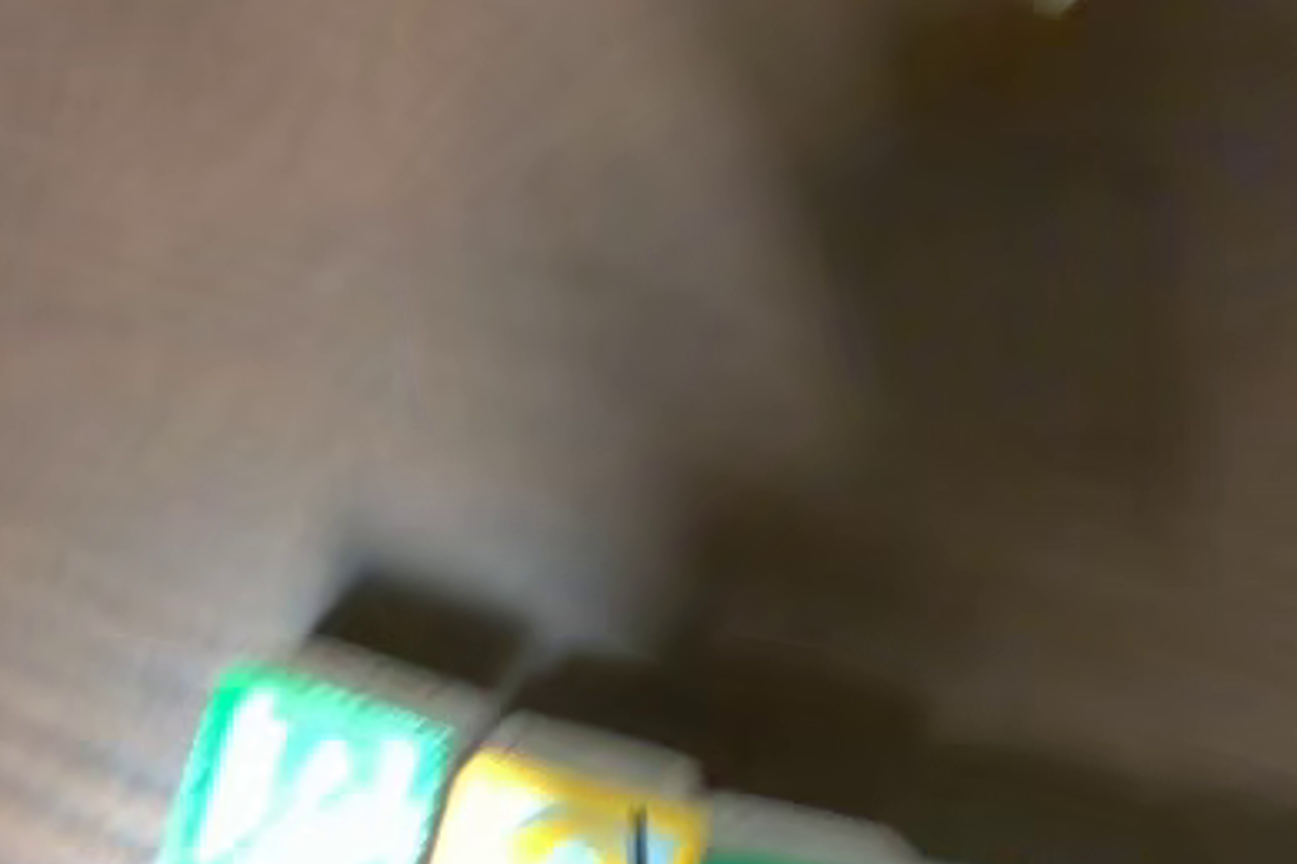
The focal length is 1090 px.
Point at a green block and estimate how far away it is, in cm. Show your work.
Position in the image: (321, 762)
Edge pixels: (189, 768), (428, 843)
Size in pixels = sqrt((428 - 189)**2 + (843 - 768)**2) = 250 px
Actual size ~ 3.1 cm
Distance from the camera = focal length * actual size / size in pixels = 1090 * 3.1 / 250 = 13.5 cm
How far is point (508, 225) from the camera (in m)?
0.158
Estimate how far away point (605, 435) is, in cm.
15.8
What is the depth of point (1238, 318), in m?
0.153
